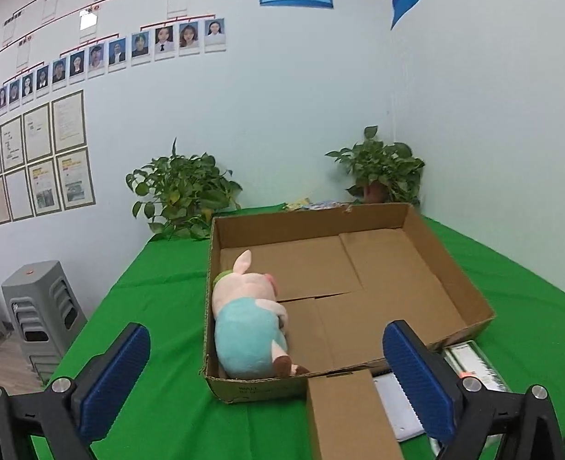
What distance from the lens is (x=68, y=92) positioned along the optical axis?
40.14 inches

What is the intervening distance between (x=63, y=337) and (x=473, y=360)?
1.444m

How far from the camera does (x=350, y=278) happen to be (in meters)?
0.498

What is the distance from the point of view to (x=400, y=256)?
54.6cm

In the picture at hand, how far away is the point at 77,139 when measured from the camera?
1.105 metres

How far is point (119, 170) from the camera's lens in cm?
119.4

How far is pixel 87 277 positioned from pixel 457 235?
1.769 meters

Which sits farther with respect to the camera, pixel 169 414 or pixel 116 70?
pixel 116 70

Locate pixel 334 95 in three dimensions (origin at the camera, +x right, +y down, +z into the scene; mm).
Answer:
(250, -631, 1213)

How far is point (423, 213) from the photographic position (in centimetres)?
113.0

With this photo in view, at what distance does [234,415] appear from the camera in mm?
286

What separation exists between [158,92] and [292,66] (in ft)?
2.097

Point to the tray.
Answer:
[468, 290]

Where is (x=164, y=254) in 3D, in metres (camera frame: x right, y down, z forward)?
(-0.371, 0.075, 0.839)

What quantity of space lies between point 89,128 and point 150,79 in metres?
0.396

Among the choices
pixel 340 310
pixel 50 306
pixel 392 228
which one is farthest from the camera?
pixel 50 306

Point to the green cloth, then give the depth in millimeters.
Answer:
(172,428), 260 millimeters

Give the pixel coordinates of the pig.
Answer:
(248, 322)

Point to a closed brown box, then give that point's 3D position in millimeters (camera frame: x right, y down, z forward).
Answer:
(352, 442), at (70, 198, 206)

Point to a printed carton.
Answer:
(474, 366)

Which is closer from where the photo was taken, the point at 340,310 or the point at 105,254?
the point at 340,310

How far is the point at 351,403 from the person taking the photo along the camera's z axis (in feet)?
0.819
